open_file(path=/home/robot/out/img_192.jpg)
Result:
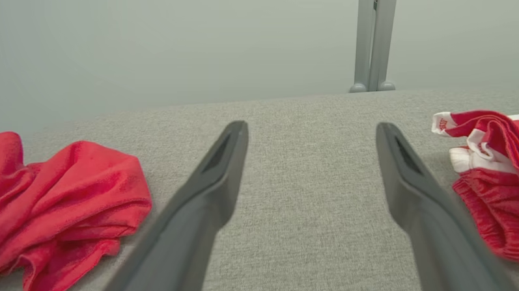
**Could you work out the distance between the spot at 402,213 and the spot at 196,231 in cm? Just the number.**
5.2

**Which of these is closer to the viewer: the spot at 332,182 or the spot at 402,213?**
spot at 402,213

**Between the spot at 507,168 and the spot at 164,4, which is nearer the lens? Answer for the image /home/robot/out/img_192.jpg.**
spot at 507,168

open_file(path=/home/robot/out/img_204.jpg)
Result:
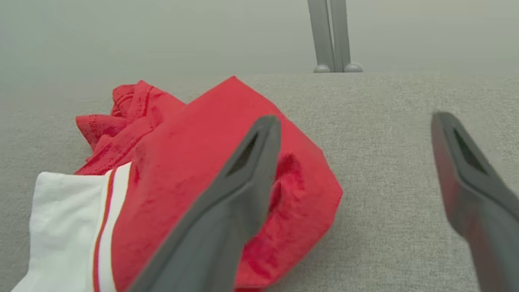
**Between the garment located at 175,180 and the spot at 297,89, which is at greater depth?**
spot at 297,89

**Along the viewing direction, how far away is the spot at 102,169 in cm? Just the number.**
33.4

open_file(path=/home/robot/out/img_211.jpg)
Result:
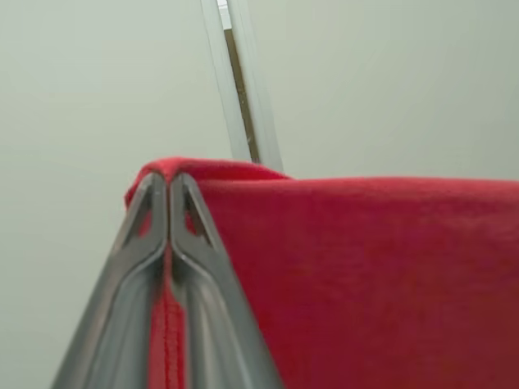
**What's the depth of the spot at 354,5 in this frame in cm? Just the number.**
80.3

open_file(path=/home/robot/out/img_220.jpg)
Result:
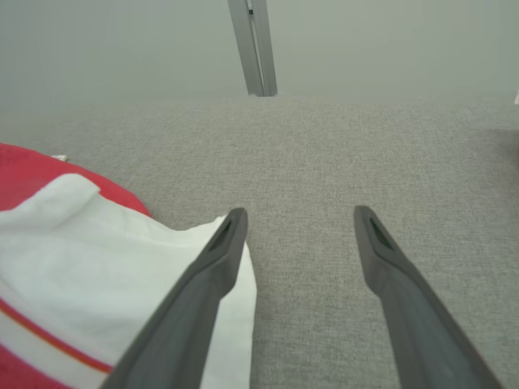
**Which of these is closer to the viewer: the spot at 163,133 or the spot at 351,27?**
spot at 163,133

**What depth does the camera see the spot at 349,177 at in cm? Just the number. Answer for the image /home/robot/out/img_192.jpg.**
26.2

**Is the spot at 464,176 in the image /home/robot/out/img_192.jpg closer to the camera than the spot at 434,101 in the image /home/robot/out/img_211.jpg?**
yes

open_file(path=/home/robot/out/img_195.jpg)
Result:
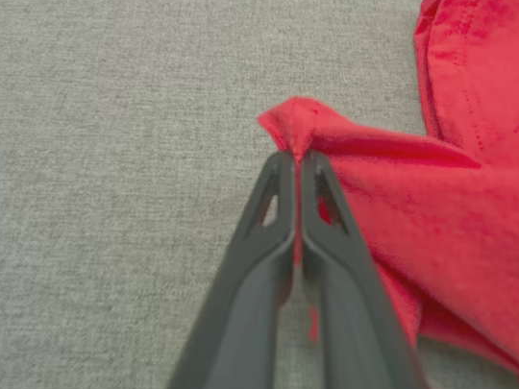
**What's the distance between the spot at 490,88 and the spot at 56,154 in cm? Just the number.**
16.6

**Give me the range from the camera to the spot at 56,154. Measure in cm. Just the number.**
16.4

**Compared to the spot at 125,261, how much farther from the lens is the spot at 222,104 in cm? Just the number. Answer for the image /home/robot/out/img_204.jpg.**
4.0

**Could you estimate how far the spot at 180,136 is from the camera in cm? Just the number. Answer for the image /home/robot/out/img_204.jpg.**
27.1

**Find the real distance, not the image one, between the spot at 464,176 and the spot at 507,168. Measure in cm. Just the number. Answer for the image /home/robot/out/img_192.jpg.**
2.8

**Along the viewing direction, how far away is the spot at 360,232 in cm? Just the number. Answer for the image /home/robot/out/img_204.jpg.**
27.2

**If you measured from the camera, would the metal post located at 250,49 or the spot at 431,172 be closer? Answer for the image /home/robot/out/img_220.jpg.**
spot at 431,172

